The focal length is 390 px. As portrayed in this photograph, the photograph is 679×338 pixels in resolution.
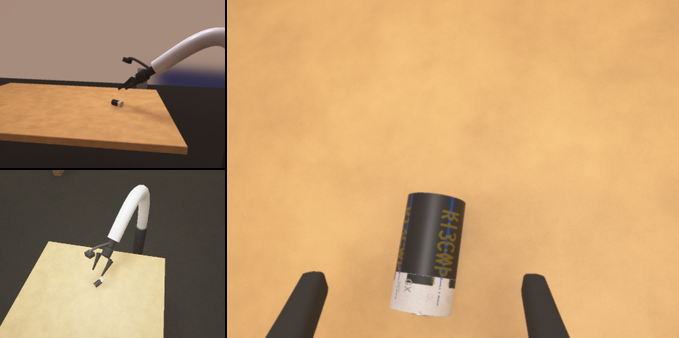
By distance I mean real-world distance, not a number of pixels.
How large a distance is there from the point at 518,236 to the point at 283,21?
23.8cm

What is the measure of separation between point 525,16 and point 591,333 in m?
0.202

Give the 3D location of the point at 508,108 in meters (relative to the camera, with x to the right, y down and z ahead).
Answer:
(0.035, -0.039, 0.249)

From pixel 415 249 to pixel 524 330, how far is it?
0.246ft

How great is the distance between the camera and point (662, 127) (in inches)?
9.07

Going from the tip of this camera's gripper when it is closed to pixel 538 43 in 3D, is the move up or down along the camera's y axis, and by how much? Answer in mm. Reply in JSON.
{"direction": "up", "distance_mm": 123}

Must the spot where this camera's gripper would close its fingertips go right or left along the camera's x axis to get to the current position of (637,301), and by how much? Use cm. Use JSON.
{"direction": "right", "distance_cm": 10.7}

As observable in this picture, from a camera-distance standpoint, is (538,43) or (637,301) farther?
(538,43)

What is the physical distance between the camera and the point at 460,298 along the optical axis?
0.722 ft

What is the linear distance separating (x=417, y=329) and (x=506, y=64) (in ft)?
0.569

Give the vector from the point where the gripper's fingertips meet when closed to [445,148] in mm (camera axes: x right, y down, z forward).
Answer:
(5, -52, 114)

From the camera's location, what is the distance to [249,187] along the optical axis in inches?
10.31

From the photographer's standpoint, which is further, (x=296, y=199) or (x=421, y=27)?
(x=421, y=27)

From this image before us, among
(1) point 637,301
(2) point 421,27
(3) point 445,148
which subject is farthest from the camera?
(2) point 421,27

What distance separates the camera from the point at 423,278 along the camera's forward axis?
0.637 feet

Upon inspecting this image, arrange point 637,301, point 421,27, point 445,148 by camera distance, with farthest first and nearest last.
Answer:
point 421,27 > point 445,148 > point 637,301

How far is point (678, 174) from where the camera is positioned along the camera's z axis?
0.221m

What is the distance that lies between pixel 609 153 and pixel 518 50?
90 mm

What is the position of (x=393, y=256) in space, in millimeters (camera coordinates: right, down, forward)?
(-36, 52, 233)

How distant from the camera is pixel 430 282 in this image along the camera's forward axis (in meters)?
0.194

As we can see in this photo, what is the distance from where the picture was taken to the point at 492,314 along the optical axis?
0.215m

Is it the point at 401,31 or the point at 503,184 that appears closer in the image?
the point at 503,184

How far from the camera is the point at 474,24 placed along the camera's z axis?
27.2 centimetres

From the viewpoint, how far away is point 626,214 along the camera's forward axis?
21.9 centimetres

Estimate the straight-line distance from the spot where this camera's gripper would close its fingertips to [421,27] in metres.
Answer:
0.202

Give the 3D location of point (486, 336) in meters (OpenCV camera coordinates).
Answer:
(0.018, 0.091, 0.212)

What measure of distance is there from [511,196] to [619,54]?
0.378 feet
